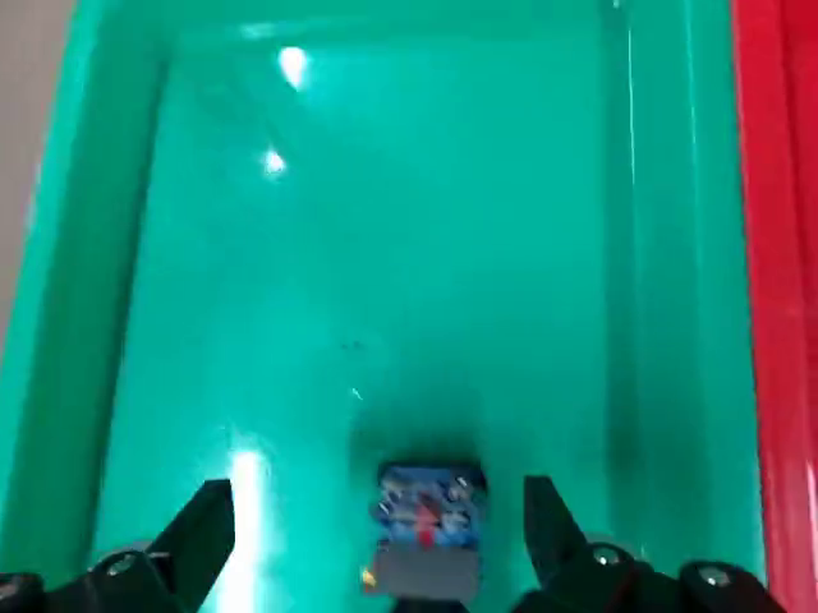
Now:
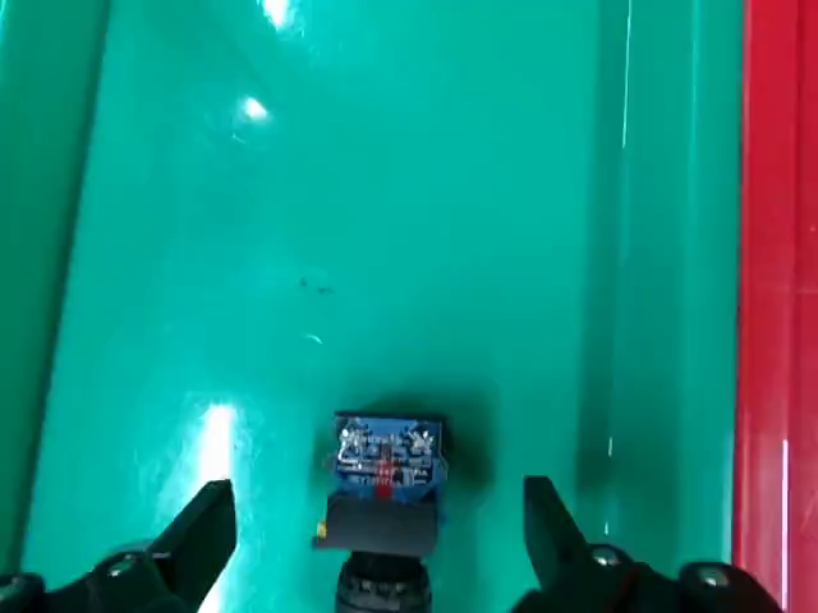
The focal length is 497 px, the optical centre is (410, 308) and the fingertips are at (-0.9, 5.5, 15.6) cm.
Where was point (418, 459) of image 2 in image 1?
[456, 504]
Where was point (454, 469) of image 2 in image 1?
[489, 512]
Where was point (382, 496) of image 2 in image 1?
[424, 542]
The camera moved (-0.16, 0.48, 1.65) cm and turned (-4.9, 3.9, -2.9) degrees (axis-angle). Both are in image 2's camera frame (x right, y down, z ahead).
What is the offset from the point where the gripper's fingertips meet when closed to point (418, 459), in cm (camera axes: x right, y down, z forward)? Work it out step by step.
Match in image 1: (456, 504)
Lens distortion: small
Corrected for the turn = (456, 504) rotated by (4.9, -3.9, 2.9) degrees = (413, 457)
Shift in x = 413 - 418 = -5 px, too small to triangulate
Depth ≈ 14.7 cm
Right of the camera = (x - centre x) · depth / focal length = (418 - 410) · 14.7 / 497 = 0.2 cm
Down from the camera = (y - centre y) · depth / focal length = (459 - 308) · 14.7 / 497 = 4.5 cm
Offset = (right, down, depth) - fingertips = (0.2, 4.5, 14.7) - (-0.9, 5.5, 15.6) = (1.1, -1.0, -0.9) cm
Would closing now pinch that exact spot? maybe
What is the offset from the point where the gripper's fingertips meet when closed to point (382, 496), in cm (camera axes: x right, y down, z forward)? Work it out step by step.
Match in image 1: (424, 542)
Lens distortion: small
Corrected for the turn = (424, 542) rotated by (4.9, -3.9, 2.9) degrees = (380, 492)
Shift in y = 492 - 496 = -4 px, too small to triangulate
Depth ≈ 14.5 cm
Right of the camera = (x - centre x) · depth / focal length = (382 - 410) · 14.5 / 497 = -0.8 cm
Down from the camera = (y - centre y) · depth / focal length = (496 - 308) · 14.5 / 497 = 5.5 cm
Offset = (right, down, depth) - fingertips = (-0.8, 5.5, 14.5) - (-0.9, 5.5, 15.6) = (0.1, 0.0, -1.1) cm
Would closing now pinch that exact spot? yes
